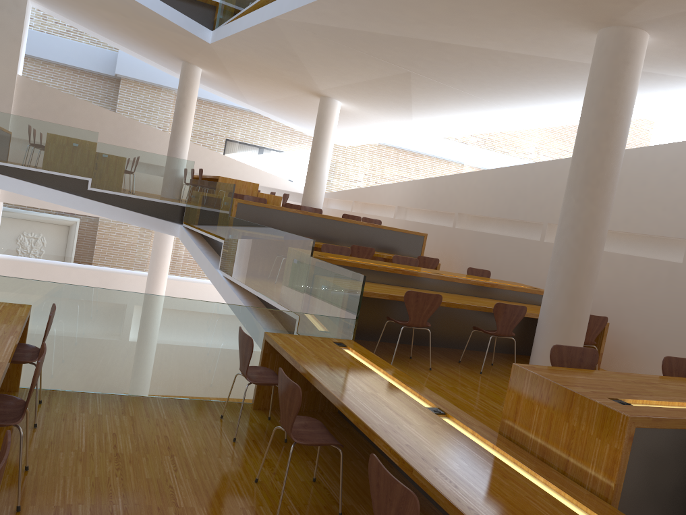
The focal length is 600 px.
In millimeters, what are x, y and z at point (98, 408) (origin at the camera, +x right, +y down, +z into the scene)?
(-1671, 1031, 4084)

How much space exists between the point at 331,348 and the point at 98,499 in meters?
1.96

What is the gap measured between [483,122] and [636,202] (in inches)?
146

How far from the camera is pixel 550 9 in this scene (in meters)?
5.14

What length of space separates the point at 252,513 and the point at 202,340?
1.73m

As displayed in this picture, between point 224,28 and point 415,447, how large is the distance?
28.3 feet

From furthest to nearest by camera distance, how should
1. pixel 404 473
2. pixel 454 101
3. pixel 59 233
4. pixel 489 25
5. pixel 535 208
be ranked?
pixel 59 233
pixel 454 101
pixel 535 208
pixel 489 25
pixel 404 473

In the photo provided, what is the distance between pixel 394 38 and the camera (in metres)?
7.21

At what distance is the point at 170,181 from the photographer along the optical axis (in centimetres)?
1044

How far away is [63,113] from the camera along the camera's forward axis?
13.6 metres

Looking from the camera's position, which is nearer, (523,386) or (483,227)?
(523,386)

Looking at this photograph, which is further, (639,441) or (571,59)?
(571,59)

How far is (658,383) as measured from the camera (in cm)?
337

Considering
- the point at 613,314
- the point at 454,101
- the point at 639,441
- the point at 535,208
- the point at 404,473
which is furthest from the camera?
the point at 454,101

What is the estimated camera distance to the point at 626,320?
6.88 metres

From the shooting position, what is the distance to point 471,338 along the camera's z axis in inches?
264

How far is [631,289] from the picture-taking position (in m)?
6.89

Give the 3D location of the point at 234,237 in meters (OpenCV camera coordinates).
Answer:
(-1.45, -0.27, 8.01)

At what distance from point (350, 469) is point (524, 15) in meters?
4.21

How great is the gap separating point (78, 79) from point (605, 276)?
12.2 m

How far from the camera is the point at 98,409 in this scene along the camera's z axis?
407 centimetres

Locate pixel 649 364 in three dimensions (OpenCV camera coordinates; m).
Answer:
(3.35, 1.17, 6.53)

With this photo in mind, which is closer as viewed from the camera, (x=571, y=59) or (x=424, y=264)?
(x=571, y=59)
